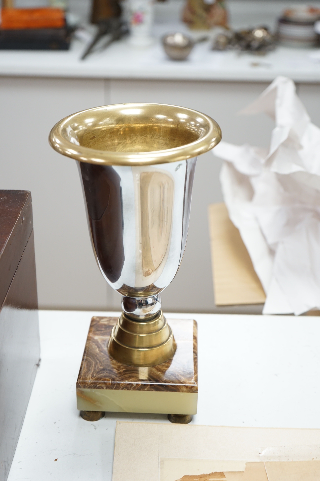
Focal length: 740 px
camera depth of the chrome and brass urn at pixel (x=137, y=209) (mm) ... 742
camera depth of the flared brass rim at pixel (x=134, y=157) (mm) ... 692
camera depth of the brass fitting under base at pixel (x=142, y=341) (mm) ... 829
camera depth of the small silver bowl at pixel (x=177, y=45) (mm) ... 1818
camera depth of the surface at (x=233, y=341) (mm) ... 956
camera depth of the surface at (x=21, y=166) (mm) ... 1985
